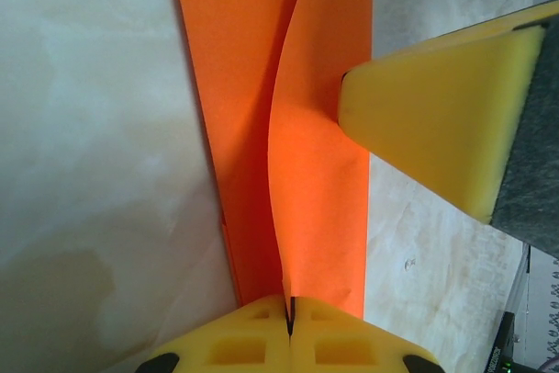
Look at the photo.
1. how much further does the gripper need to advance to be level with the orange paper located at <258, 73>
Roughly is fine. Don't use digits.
Eighteen millimetres.
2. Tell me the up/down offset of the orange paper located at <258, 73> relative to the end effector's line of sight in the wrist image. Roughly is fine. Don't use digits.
Up: fifty-eight millimetres.
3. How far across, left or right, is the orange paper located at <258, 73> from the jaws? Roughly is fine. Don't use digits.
Left: eight millimetres.
